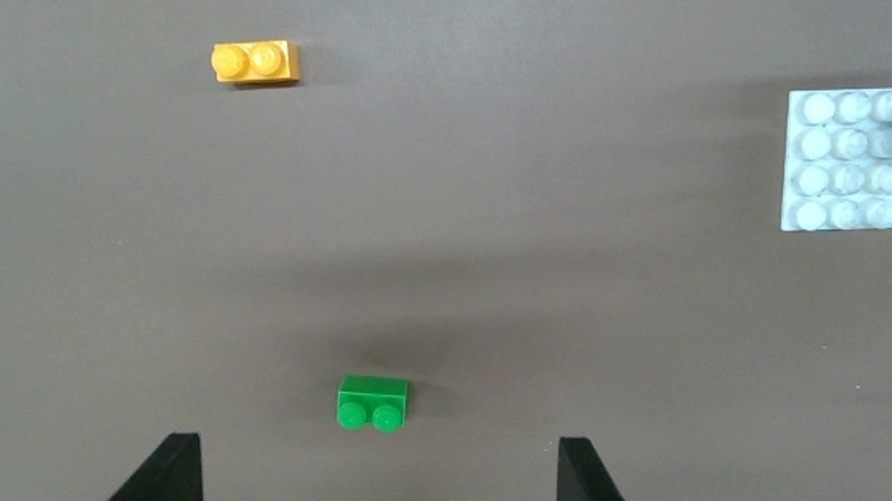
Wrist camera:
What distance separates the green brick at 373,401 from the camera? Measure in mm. 554 millimeters
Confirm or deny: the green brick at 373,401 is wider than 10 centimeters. No
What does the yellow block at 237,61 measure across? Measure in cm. 3.3 centimeters
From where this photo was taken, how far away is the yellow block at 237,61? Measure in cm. 49.6 centimeters
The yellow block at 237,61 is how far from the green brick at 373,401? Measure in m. 0.321 meters
